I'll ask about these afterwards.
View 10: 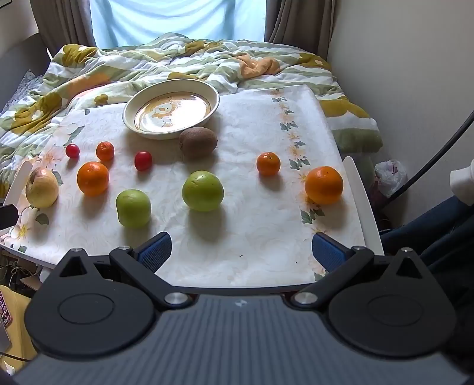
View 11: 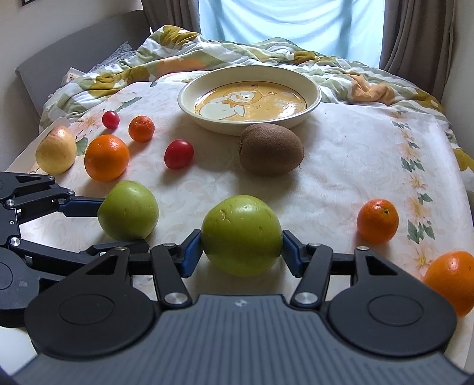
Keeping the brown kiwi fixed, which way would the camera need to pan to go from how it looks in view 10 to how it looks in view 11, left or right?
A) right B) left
B
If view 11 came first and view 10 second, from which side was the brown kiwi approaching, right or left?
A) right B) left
A
